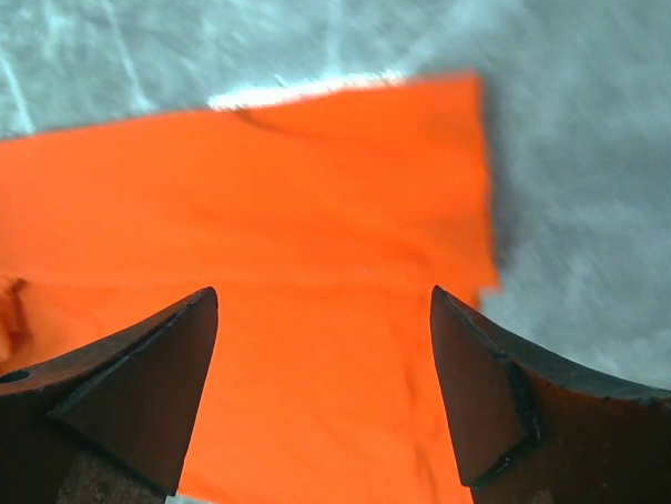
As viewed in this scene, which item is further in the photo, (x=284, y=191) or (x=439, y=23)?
(x=284, y=191)

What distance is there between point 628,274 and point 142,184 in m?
0.288

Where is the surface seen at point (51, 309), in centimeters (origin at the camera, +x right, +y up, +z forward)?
(-24.9, -5.0, 38.0)

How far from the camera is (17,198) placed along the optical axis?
346mm

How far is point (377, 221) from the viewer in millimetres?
238

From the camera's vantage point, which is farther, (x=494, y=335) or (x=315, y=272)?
(x=315, y=272)

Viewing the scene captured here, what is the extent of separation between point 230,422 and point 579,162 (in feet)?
0.983

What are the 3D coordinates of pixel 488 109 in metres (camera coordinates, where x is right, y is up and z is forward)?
(0.071, 0.066, 0.201)

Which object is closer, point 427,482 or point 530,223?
point 530,223

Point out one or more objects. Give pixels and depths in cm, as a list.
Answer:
- orange t-shirt [284, 202]: 25.7 cm

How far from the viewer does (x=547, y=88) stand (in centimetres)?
18.9

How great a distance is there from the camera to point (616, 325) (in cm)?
21.3

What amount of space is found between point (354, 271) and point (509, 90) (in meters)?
0.124

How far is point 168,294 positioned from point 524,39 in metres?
0.273

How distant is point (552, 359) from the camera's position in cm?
8.7

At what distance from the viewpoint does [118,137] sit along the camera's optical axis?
0.941 ft

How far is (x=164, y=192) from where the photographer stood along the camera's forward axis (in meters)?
0.288

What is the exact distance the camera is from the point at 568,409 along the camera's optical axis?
5.9 centimetres
